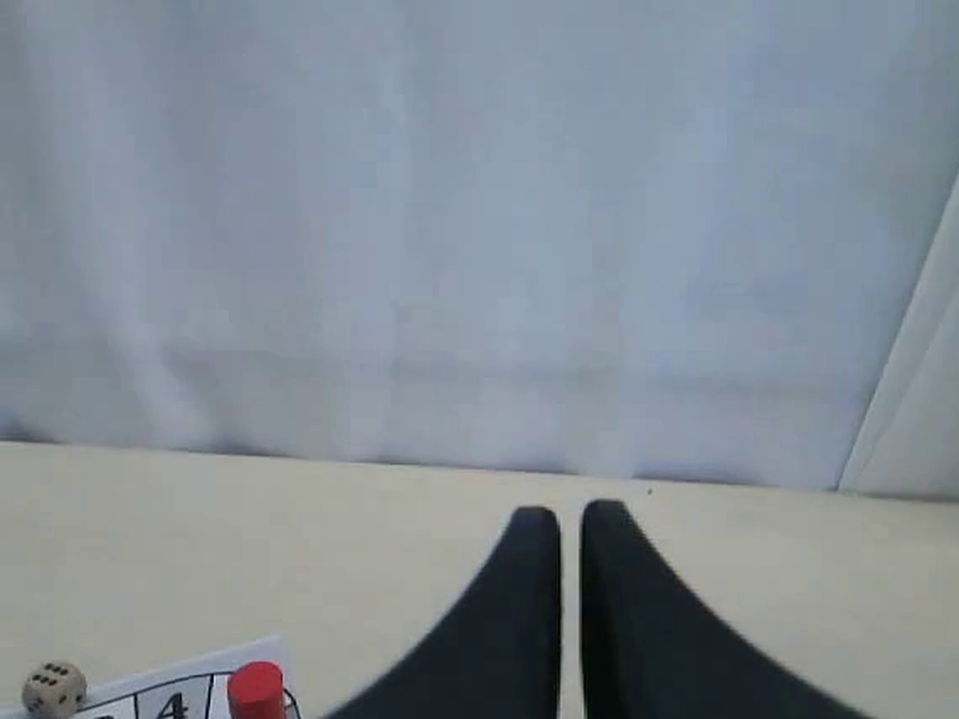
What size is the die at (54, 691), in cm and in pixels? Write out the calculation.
Actual size ≈ 3.8 cm
Endpoints: (34, 671), (74, 711)
Size in pixels = √((74 − 34)² + (711 − 671)²) = 57 px
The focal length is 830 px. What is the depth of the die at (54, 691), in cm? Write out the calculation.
Depth = focal length × actual size ÷ size in pixels = 830 × 3.8 ÷ 57 = 55.3 cm
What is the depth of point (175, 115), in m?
0.692
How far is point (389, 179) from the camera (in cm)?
71.4
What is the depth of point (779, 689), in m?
0.069
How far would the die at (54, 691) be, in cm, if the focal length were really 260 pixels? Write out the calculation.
Depth = focal length × actual size ÷ size in pixels = 260 × 3.8 ÷ 57 = 17.3 cm
